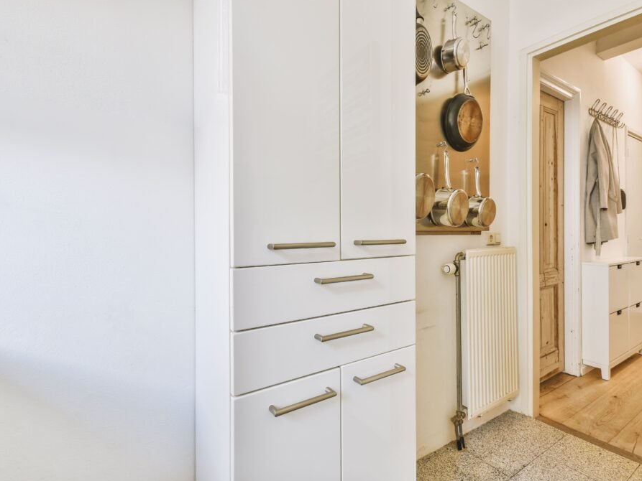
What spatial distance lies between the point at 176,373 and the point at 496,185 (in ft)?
6.67

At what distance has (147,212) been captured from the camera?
3.92 ft

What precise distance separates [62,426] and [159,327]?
373mm

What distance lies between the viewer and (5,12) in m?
0.99

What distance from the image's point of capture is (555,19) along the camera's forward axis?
208 centimetres

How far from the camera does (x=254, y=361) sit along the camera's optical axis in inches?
38.8

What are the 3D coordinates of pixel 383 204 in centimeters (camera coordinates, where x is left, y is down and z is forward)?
(-22, -13, 127)

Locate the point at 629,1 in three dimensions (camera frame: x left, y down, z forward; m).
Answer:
(-1.54, -1.19, 1.78)

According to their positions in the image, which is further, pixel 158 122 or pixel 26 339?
pixel 158 122

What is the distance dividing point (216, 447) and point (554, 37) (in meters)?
2.64

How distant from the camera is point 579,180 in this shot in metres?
2.94

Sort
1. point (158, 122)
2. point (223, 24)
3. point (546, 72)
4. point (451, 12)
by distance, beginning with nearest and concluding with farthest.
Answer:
point (223, 24)
point (158, 122)
point (451, 12)
point (546, 72)

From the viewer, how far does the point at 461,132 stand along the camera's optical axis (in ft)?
6.29

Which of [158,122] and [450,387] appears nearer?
[158,122]

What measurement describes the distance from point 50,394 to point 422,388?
61.0 inches

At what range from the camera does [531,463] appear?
1.77m

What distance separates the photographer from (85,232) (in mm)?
1089

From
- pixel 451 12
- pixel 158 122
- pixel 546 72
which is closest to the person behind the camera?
pixel 158 122

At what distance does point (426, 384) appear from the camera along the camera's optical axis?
72.5 inches

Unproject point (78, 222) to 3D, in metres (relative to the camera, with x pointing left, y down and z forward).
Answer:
(0.73, -0.06, 1.08)

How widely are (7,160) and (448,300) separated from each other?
1.90 meters

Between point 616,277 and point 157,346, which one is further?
point 616,277

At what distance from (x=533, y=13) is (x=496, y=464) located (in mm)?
2555
